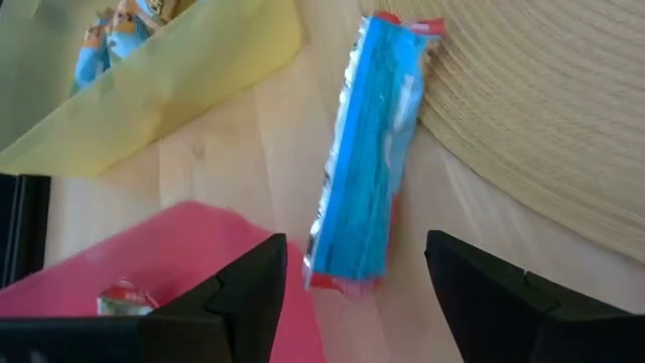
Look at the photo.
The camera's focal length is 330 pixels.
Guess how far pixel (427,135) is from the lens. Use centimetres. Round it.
15 centimetres
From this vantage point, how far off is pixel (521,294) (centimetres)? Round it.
6 centimetres
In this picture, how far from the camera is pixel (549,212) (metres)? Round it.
0.12 metres
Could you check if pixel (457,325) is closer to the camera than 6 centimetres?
No
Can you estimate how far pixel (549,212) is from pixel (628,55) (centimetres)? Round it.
7 centimetres
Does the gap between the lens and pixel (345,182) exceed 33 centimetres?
No
